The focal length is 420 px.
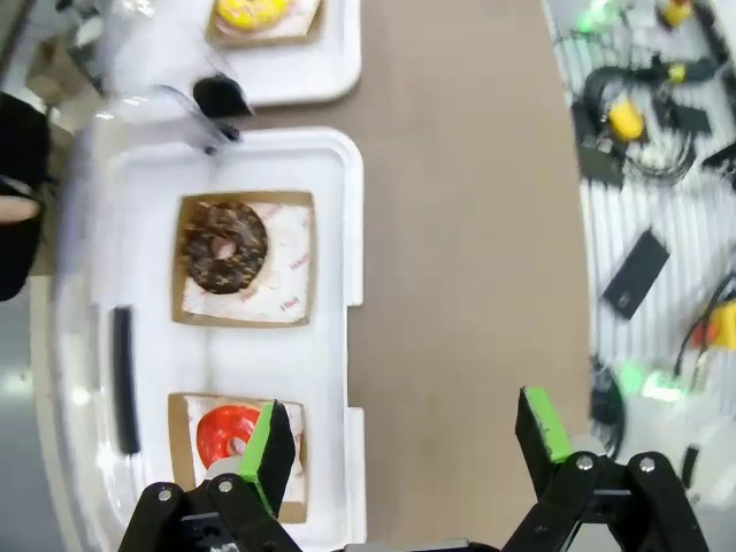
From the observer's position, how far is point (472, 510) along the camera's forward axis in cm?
39.7

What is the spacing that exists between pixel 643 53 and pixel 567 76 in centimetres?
20.2

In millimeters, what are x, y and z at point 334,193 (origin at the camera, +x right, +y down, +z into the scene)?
(-34, -90, 418)

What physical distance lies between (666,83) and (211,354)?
848 millimetres

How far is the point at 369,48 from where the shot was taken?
0.443 metres

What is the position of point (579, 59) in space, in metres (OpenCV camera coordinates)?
(0.370, -0.389, 0.591)

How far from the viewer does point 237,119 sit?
0.437m

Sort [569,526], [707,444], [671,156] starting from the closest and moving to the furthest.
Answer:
[569,526], [707,444], [671,156]

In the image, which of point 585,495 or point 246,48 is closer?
point 585,495

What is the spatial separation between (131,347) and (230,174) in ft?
0.830

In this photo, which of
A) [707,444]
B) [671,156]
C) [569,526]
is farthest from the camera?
[671,156]

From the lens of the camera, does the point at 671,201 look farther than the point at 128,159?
Yes

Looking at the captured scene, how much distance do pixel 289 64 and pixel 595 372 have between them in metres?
0.573

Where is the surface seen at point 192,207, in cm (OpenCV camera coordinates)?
(-17.7, -7.5, 39.4)

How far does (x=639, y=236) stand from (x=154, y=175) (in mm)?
688

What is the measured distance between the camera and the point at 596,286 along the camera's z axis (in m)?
0.554

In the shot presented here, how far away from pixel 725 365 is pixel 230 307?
30.40 inches

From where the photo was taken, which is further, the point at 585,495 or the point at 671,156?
the point at 671,156

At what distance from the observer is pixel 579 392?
0.401 meters

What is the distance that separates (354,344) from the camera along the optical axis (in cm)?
41.2

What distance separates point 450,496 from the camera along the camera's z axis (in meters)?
0.399

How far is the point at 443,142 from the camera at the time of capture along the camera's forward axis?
0.429 m

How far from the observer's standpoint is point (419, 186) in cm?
42.5
